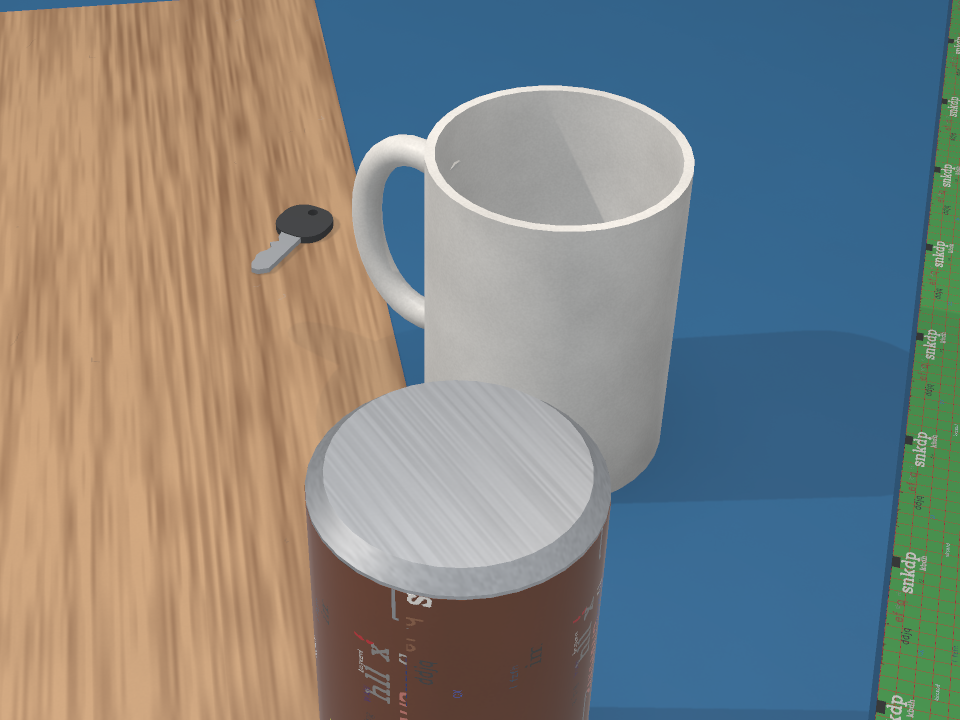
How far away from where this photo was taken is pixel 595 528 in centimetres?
33.4

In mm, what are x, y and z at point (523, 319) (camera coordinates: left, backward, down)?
(-13, -461, -12)

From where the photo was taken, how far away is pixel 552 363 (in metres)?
0.470

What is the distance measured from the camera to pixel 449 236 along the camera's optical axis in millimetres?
460

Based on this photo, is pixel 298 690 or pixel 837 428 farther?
pixel 837 428

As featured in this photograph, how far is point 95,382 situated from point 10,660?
12.1cm

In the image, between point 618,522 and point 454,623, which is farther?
point 618,522

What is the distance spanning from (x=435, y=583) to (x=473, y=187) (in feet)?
0.704

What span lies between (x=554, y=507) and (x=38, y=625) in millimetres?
199

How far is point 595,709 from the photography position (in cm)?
44.6

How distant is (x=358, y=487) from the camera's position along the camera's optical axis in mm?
337

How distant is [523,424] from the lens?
0.353m

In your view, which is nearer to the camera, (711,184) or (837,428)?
(837,428)

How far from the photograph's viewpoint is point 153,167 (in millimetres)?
651

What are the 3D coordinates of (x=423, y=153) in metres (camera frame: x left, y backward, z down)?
(0.018, -0.496, -0.064)

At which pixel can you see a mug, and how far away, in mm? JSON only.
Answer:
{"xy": [544, 281], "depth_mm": 451}

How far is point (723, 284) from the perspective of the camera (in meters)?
0.599

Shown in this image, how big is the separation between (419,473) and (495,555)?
2.8 centimetres
